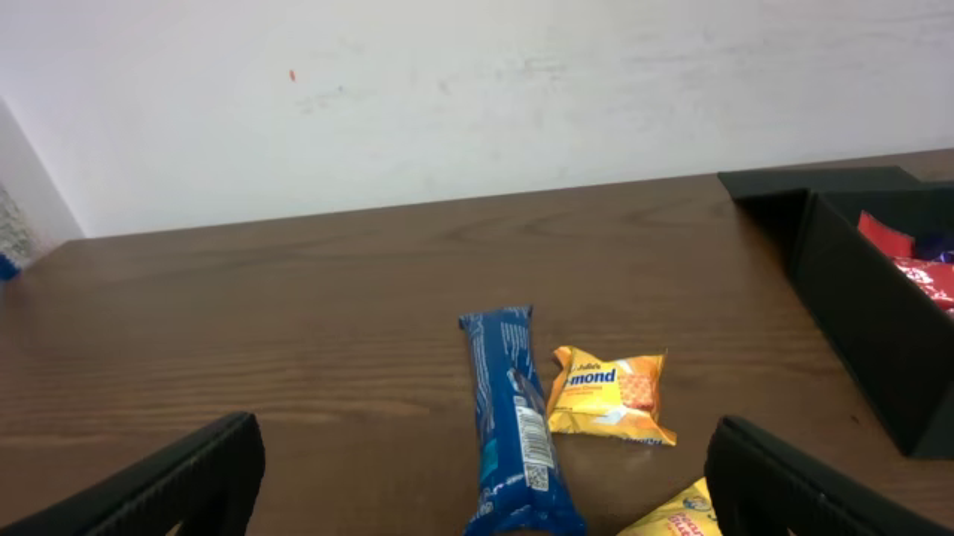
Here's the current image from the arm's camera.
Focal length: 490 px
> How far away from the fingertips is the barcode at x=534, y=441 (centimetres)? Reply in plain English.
Straight-line range from the fingertips to the barcode at x=534, y=441: 15.8 centimetres.
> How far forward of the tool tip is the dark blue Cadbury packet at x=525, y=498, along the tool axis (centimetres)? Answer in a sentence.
Only counting the approach direction, the dark blue Cadbury packet at x=525, y=498 is forward of the fingertip plane by 8.3 centimetres.
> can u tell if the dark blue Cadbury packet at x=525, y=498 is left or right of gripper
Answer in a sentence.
With the gripper as reference, the dark blue Cadbury packet at x=525, y=498 sits to the right.
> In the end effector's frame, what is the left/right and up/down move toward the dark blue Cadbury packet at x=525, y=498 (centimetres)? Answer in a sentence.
In the gripper's frame, pointing the fingers straight at the dark blue Cadbury packet at x=525, y=498 calls for a shift of 2.1 centimetres right and 12.1 centimetres down.
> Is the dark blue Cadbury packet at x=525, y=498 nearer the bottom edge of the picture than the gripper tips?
Yes.
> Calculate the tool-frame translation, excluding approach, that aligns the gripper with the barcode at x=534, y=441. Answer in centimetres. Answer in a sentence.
To line the gripper up with the barcode at x=534, y=441 in its own frame, it should move 2.7 centimetres right and 11.2 centimetres down.
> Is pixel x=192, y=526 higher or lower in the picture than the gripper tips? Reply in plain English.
Pixel x=192, y=526 is lower in the picture.
